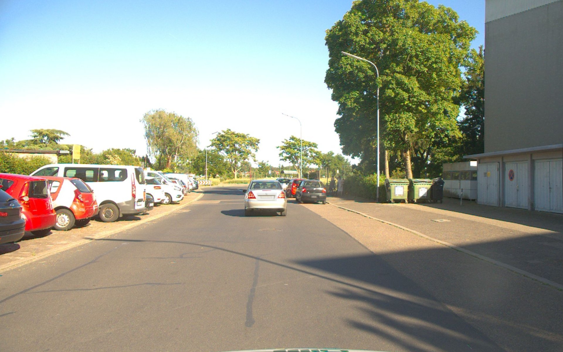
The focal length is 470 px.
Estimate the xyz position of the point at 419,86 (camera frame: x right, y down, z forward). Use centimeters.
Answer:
(844, -525, 3002)

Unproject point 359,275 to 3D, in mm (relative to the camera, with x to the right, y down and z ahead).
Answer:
(1172, 1550, 7558)

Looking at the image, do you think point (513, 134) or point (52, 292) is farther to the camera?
point (513, 134)

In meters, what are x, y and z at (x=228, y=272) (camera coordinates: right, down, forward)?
(-0.92, 1.52, 7.58)

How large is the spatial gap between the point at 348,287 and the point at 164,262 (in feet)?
11.8

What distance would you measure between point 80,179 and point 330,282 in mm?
10806

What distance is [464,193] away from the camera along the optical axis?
30.3 metres

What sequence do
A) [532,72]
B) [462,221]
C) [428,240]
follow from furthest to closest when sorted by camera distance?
[532,72], [462,221], [428,240]

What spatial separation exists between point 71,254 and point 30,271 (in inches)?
69.3

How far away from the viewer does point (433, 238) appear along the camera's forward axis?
41.9 feet

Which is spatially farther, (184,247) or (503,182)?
(503,182)

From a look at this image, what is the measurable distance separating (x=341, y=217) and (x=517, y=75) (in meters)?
26.4

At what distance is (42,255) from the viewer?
9.65 m

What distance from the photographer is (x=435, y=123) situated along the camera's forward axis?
1150 inches

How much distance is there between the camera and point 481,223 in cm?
1569

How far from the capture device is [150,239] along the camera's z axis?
1208 centimetres

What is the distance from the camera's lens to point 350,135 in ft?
118

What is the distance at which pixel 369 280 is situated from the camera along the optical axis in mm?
7139

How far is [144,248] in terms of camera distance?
10514mm

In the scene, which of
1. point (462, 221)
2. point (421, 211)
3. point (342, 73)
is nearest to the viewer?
point (462, 221)

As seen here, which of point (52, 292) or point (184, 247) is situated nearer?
point (52, 292)

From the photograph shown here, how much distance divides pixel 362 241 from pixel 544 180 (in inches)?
559

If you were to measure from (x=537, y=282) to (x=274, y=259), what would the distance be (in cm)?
439
